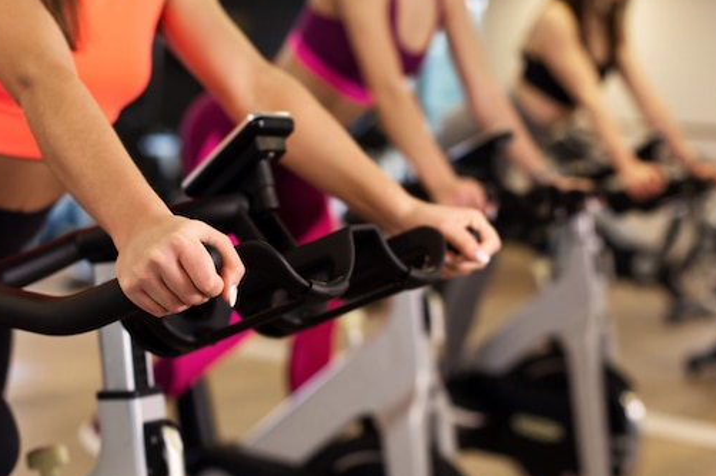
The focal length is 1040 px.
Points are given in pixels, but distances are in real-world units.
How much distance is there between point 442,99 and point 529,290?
4323 mm

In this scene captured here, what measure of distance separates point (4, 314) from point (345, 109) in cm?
149

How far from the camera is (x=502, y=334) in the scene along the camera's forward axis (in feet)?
9.18

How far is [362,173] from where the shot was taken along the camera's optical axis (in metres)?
1.36

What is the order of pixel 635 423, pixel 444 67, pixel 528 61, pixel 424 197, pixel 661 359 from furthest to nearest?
pixel 444 67, pixel 661 359, pixel 528 61, pixel 635 423, pixel 424 197

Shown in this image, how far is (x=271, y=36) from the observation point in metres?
9.63

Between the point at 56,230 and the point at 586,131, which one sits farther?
the point at 586,131

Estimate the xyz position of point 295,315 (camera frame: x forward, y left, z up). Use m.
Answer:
(1.27, 0.08, -0.09)

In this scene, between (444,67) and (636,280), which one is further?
(444,67)

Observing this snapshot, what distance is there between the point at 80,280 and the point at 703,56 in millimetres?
7644

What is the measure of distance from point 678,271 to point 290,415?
12.9 ft

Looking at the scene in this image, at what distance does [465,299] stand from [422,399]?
1.11m

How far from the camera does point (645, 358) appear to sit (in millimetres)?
4688

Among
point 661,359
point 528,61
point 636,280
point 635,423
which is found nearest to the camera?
point 635,423

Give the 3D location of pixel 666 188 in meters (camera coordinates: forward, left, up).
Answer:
(2.83, -0.84, 0.13)

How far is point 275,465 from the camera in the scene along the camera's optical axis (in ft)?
7.04

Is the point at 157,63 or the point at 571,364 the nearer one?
the point at 571,364

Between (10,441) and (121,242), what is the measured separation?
36 centimetres

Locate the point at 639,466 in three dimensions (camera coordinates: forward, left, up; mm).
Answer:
(3259, -889, -722)

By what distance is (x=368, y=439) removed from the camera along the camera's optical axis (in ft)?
6.76

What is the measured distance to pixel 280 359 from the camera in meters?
4.59

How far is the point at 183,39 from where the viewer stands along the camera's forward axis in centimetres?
138

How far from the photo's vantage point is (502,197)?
228cm
